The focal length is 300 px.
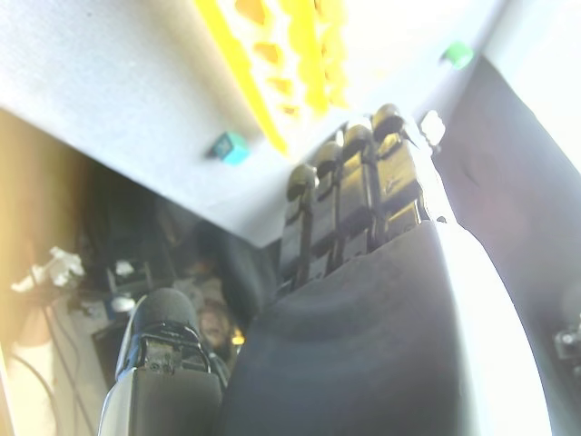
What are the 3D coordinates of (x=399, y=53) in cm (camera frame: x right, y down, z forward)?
(11.6, -23.4, 39.0)

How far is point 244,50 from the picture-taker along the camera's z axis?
209mm

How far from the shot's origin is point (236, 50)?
210 millimetres

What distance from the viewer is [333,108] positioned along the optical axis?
0.374 metres

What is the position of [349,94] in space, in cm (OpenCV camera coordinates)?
(4.1, -14.5, 31.3)

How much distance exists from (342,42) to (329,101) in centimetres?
6.5

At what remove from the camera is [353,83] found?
12.50 inches

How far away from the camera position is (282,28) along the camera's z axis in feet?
0.691

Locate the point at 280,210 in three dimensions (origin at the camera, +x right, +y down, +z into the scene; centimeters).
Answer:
(-5.2, -3.8, 51.8)

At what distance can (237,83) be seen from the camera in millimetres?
270

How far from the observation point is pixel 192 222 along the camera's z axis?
0.755 meters

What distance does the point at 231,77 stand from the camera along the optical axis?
269 millimetres

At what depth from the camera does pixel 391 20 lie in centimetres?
32.8
